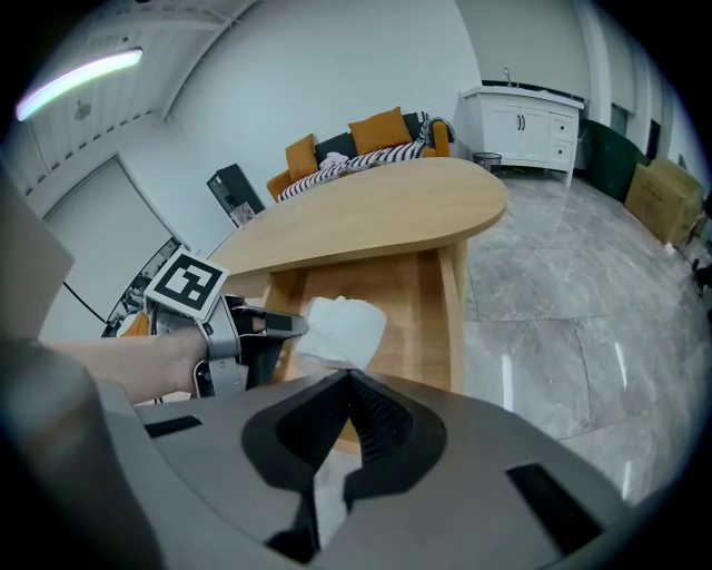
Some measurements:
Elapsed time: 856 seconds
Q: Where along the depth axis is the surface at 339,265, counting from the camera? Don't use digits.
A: Fifteen inches
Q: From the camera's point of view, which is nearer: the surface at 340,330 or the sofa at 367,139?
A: The surface at 340,330
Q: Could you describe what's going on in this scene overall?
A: A gripper is held over an open wooden drawer with something white and crumpled inside, while a second gripper with a black-and-white marker reaches in from the left. Behind the pale wooden table are a sofa with orange cushions and a white cabinet with a tap, in a room with a shiny grey floor.
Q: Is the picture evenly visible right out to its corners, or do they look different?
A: The corners fade to black, as they would with a wide fisheye lens.
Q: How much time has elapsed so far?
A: The elapsed time is 856 seconds.
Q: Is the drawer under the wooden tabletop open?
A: Yes, it's open.
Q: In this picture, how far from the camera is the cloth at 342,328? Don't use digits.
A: Nine inches
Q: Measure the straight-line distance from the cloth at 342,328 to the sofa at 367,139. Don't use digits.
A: Seventy inches
